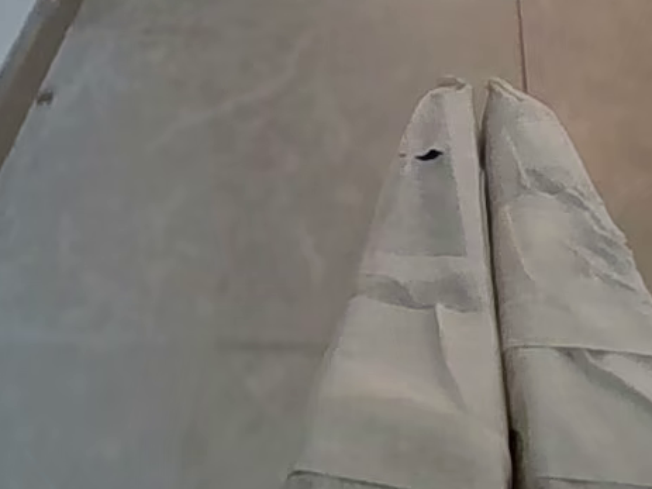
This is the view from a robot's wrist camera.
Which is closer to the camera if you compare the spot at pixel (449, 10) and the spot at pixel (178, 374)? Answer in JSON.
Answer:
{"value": "spot at pixel (178, 374)"}
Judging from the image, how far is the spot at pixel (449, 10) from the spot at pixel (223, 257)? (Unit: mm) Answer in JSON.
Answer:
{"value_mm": 500}
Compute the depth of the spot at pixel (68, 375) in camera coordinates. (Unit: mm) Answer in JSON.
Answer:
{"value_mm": 882}
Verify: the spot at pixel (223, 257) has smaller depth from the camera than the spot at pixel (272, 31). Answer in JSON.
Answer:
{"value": true}
